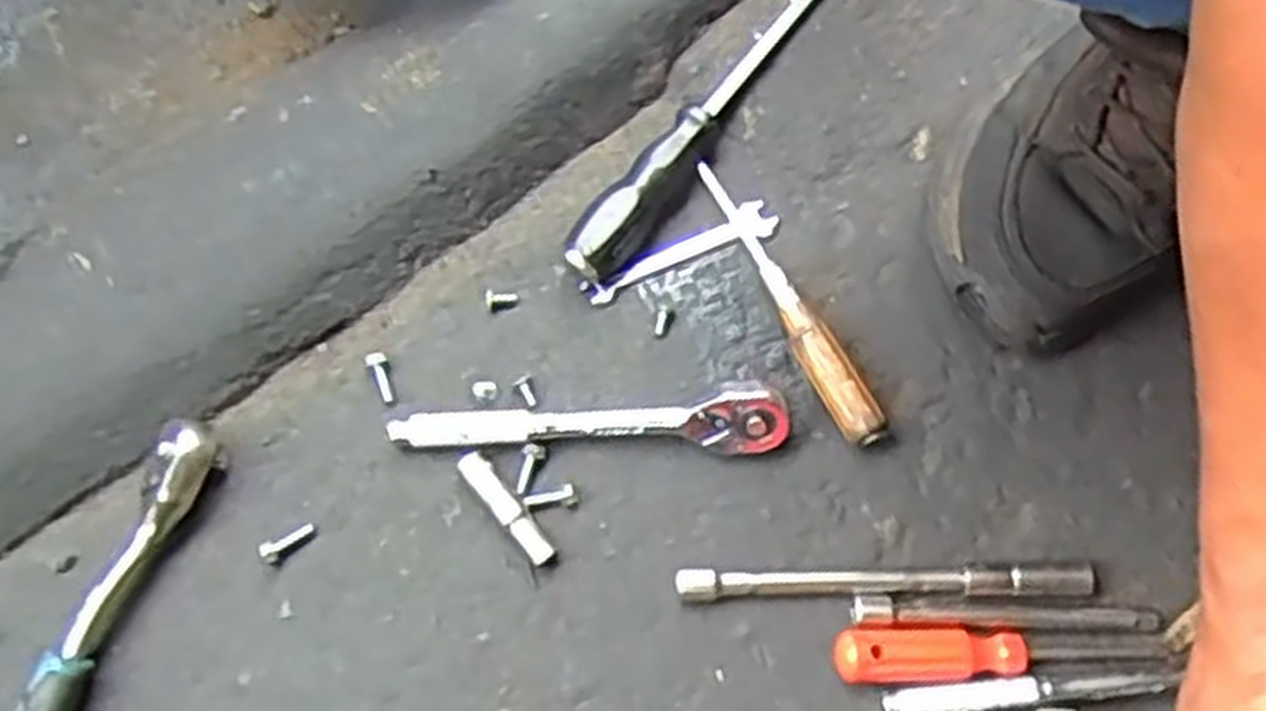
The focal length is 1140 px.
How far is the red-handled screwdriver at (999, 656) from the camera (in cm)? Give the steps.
Opposite edges: (831, 656), (1166, 656)
Real span parallel to the image plane ≈ 16.2 cm
Span in the image = 1166 - 831 = 335 px
Depth = focal length × real span / span in the image = 1140 × 16.2 / 335 = 55.1 cm
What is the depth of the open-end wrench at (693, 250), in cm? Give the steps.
Opposite edges: (588, 294), (778, 216)
Real span parallel to the image plane ≈ 11.1 cm
Span in the image = √((778 - 588)² + (294 - 216)²) = 205 px
Depth = focal length × real span / span in the image = 1140 × 11.1 / 205 = 61.7 cm
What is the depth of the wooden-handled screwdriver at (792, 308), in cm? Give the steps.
Opposite edges: (706, 164), (876, 444)
Real span parallel to the image plane ≈ 17.3 cm
Span in the image = √((876 - 706)² + (444 - 164)²) = 328 px
Depth = focal length × real span / span in the image = 1140 × 17.3 / 328 = 60.1 cm
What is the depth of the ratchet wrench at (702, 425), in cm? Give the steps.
Opposite edges: (388, 422), (792, 422)
Real span parallel to the image plane ≈ 20.3 cm
Span in the image = 792 - 388 = 404 px
Depth = focal length × real span / span in the image = 1140 × 20.3 / 404 = 57.3 cm
